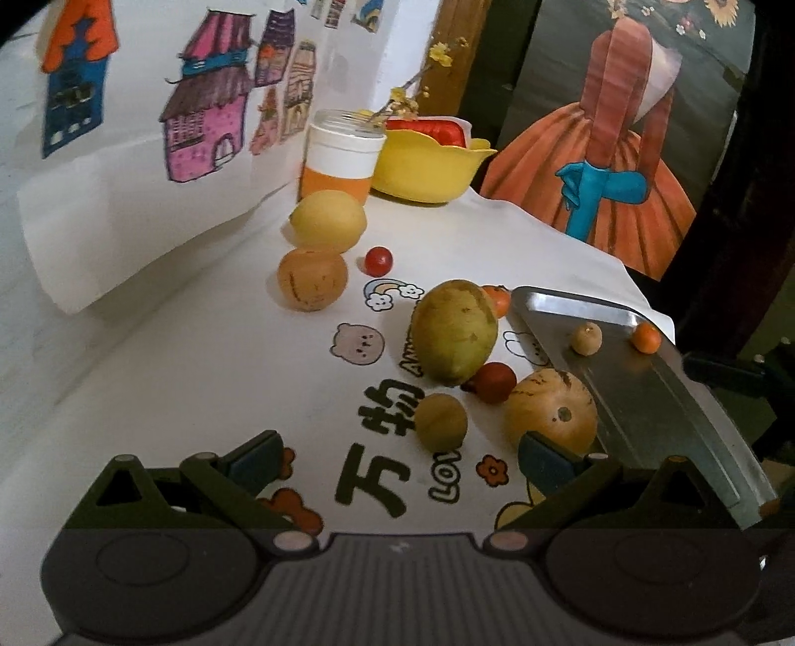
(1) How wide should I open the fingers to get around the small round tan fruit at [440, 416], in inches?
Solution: roughly 1.0 inches
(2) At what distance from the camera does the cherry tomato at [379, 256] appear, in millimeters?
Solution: Depth: 292 millimeters.
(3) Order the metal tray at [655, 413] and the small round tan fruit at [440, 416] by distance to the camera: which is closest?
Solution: The small round tan fruit sits closer.
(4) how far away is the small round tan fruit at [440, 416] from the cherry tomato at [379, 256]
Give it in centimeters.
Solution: Close to 16.3 centimeters.
